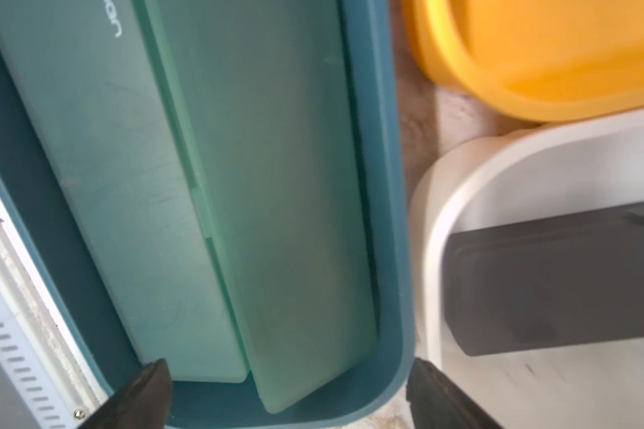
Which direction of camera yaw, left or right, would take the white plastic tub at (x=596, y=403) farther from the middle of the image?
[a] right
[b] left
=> [b] left
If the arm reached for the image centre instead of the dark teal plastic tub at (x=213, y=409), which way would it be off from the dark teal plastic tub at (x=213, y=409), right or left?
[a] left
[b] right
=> [b] right
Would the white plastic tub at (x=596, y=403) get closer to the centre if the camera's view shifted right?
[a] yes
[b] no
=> [a] yes
